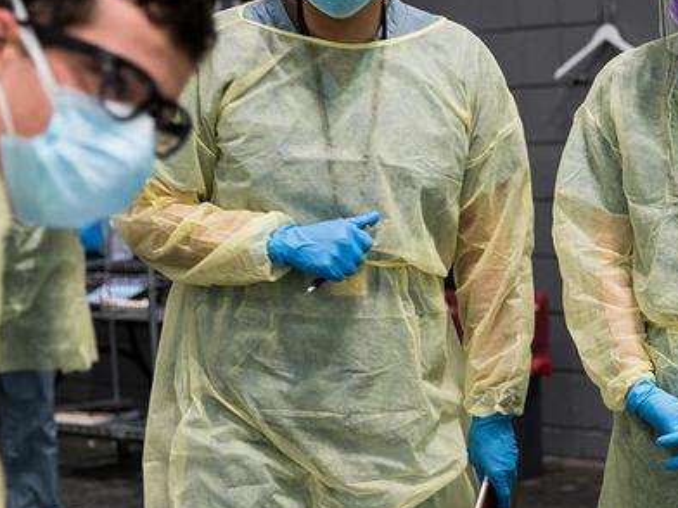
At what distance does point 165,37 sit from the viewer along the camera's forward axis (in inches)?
65.4

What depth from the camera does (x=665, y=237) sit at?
2.80 metres

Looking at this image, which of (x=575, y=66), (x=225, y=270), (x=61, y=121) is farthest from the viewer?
(x=575, y=66)

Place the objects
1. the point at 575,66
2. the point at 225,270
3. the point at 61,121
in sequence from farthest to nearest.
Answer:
the point at 575,66 > the point at 225,270 > the point at 61,121

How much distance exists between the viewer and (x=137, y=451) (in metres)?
6.49

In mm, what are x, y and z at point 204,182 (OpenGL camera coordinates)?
(-224, 120, -2970)

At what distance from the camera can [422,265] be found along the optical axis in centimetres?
294

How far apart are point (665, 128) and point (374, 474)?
28.8 inches

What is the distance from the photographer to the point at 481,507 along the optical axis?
9.66 feet

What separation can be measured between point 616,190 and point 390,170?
38 cm

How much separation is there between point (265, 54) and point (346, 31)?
0.15m

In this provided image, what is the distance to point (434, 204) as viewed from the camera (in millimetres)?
2959

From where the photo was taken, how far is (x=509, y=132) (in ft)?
9.98

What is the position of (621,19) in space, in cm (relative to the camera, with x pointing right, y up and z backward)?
(87, 72, -543)

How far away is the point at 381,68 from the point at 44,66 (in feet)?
4.54

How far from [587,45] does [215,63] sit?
278cm

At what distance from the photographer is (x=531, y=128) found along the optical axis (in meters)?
5.74

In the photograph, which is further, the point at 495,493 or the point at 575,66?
the point at 575,66

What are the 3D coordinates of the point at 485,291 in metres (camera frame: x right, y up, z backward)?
(0.25, -0.06, -3.04)

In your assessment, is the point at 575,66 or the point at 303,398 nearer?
the point at 303,398

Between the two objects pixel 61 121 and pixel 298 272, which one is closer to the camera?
pixel 61 121

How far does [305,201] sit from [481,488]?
58cm

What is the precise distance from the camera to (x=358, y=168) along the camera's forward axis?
9.52ft
